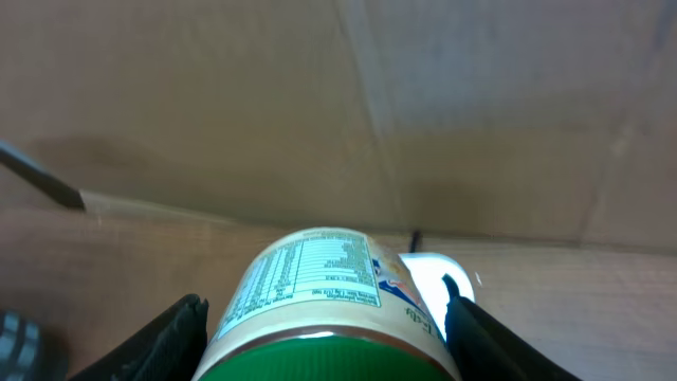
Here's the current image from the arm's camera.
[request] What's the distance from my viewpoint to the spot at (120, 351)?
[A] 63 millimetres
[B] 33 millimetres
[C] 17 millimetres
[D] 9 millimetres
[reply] [A]
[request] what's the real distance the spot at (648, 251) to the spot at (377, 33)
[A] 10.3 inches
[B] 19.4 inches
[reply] [A]
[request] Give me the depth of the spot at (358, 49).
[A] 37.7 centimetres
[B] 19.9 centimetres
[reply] [B]
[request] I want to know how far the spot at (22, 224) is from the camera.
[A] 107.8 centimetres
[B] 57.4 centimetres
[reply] [B]
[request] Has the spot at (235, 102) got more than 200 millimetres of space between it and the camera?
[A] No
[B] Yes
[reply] [B]
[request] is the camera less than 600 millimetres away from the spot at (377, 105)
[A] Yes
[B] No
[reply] [A]
